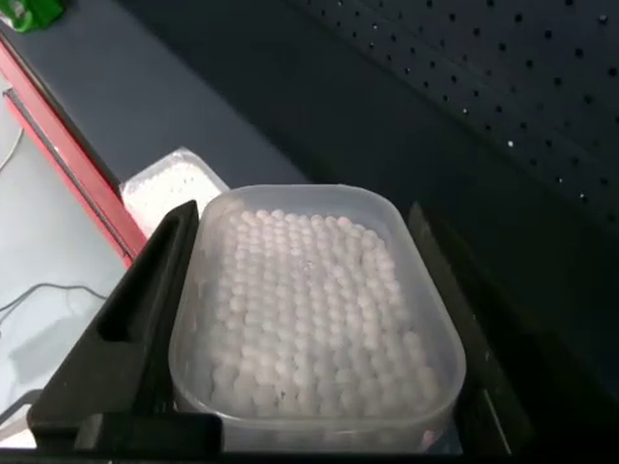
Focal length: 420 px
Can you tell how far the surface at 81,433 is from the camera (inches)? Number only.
2.4
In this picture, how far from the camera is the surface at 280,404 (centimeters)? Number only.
8.0
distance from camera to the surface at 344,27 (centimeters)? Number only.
46.0
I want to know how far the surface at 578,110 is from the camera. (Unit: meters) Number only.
0.336
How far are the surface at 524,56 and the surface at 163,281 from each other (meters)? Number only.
0.351
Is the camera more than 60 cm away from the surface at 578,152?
No.
